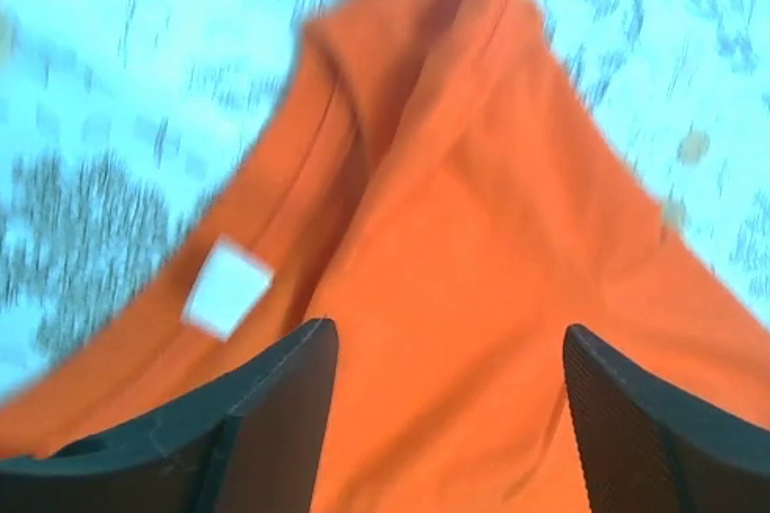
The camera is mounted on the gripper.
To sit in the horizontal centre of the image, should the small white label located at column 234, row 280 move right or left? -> Right
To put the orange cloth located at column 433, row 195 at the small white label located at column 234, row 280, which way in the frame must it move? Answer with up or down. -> Down
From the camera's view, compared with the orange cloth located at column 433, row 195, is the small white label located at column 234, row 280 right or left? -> Left
